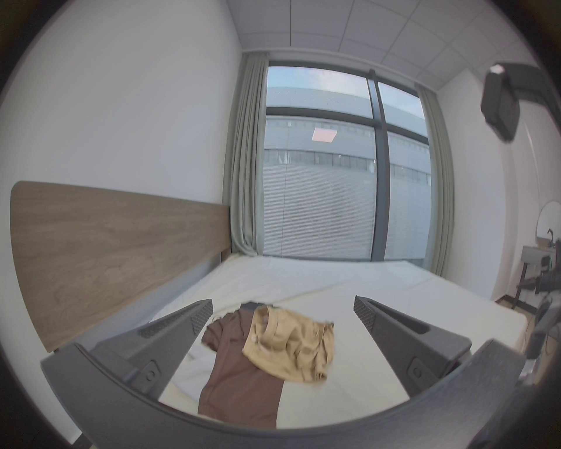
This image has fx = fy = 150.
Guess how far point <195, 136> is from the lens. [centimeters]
82.2 centimeters.
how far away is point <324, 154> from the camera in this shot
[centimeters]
Depth: 151.6 centimeters.
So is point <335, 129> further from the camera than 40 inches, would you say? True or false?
True.
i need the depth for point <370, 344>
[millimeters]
It's 413 millimeters away.
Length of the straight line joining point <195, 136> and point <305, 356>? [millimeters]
Best guess: 1239 millimeters.
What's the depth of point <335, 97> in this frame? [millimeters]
1476 millimeters, roughly.
